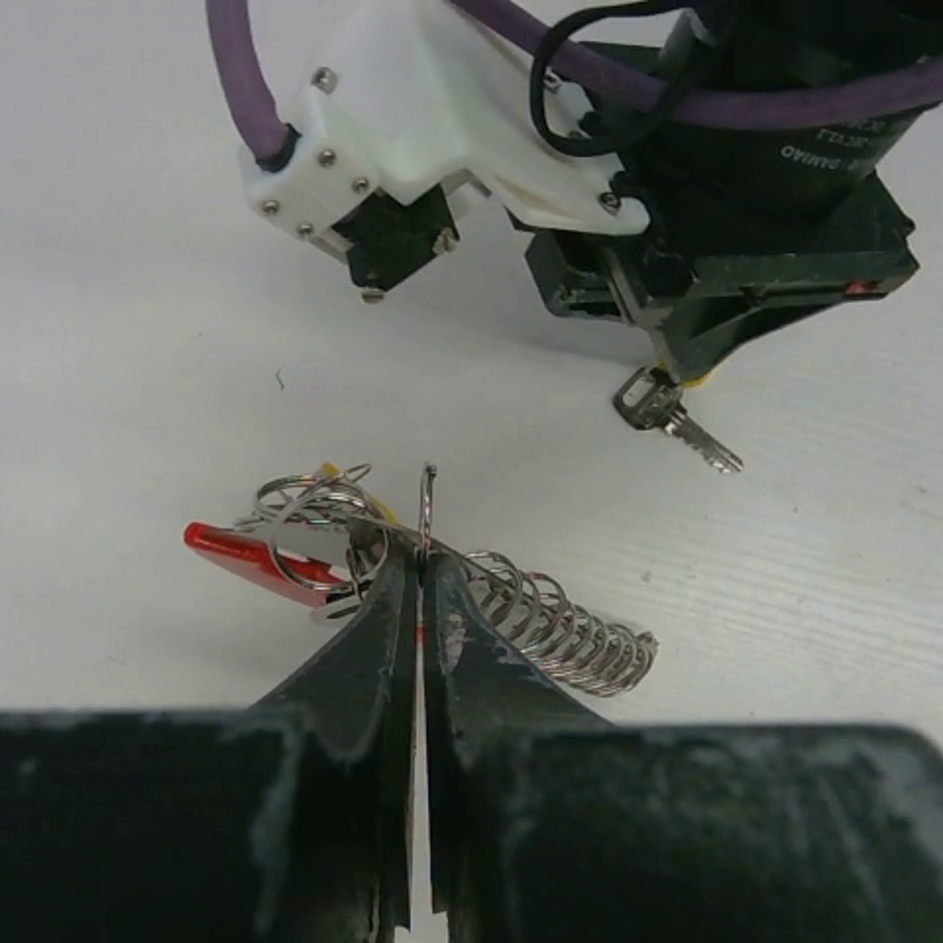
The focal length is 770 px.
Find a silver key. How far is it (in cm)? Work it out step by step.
Pixel: (649, 401)
Edge pixels: (629, 380), (722, 473)
Span in pixels = √((722 − 629)² + (473 − 380)²) = 132 px
Actual span ≈ 4.8 cm
Depth = focal length × actual span ÷ span in pixels = 770 × 4.8 ÷ 132 = 28.0 cm
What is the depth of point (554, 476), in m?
0.284
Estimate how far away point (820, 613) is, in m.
0.260
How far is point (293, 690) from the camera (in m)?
0.084
